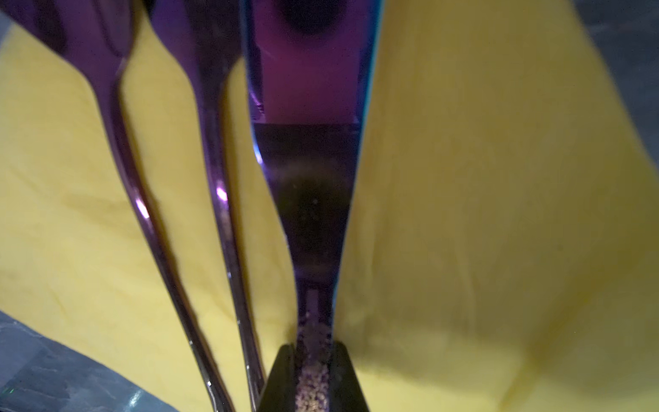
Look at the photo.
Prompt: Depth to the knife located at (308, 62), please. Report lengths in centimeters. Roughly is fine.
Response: approximately 5 cm

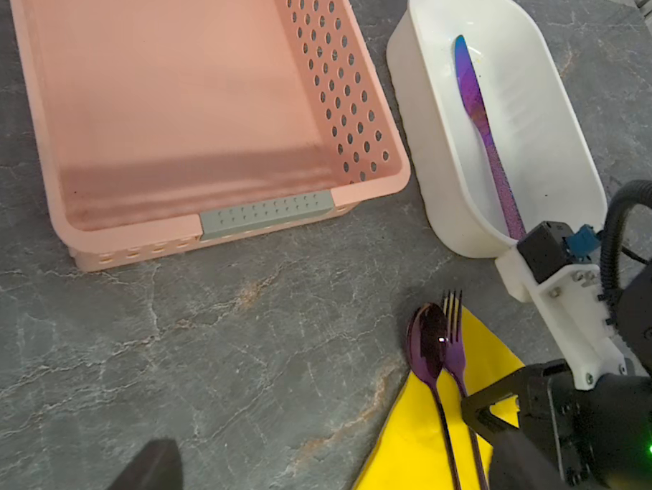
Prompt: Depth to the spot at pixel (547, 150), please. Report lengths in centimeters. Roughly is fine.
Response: approximately 47 cm

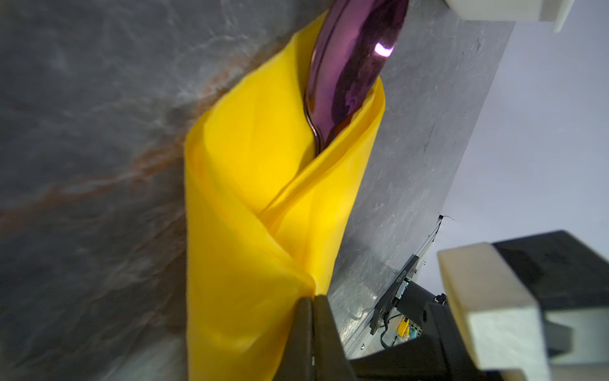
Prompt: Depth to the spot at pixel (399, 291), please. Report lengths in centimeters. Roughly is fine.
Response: approximately 41 cm

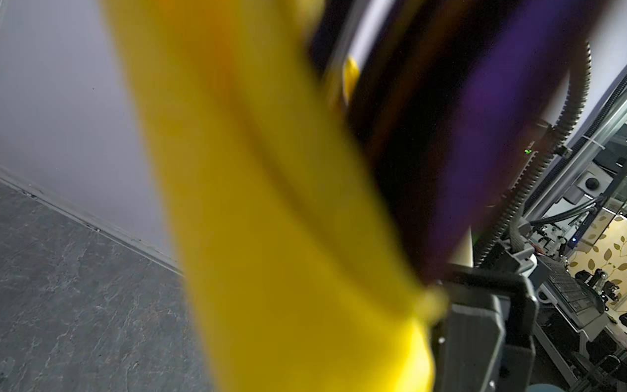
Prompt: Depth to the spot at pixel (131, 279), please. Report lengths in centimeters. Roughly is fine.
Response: approximately 62 cm

